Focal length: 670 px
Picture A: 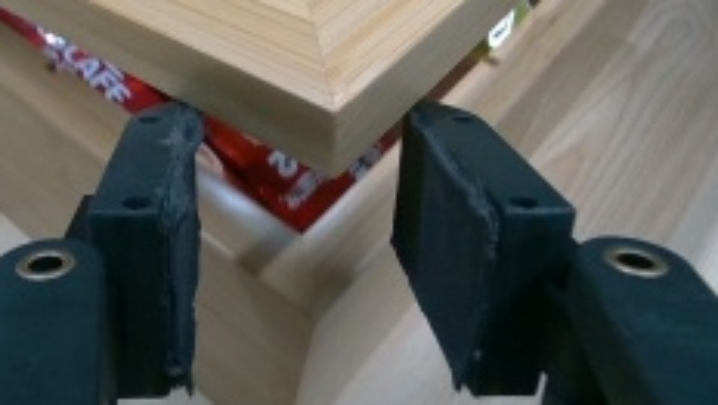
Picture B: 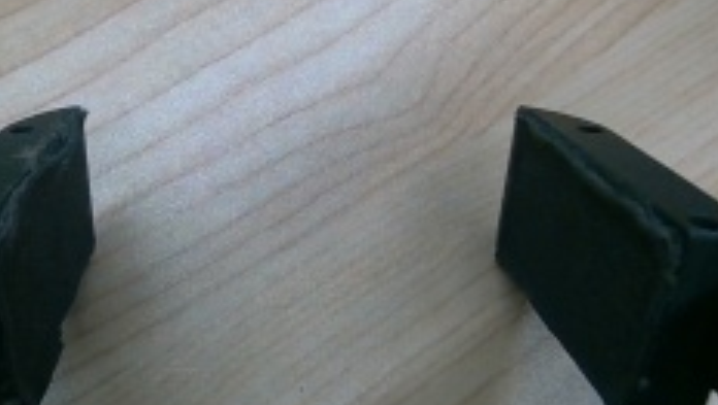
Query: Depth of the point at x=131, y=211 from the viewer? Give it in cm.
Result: 10.2 cm
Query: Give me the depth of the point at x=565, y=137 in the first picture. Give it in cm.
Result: 25.8 cm
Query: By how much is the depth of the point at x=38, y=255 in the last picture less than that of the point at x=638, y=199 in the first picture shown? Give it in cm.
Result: 17.4 cm
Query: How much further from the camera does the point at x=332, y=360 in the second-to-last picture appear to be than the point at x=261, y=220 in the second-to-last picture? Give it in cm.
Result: 2.3 cm
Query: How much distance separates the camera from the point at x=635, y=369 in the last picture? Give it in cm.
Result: 6.7 cm
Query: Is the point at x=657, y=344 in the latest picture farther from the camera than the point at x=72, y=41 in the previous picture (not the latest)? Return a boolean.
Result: false
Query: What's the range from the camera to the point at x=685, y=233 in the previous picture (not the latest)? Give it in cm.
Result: 23.9 cm
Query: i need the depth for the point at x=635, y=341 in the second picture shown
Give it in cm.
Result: 6.6 cm
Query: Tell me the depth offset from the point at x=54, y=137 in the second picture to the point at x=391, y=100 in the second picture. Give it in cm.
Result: 4.1 cm
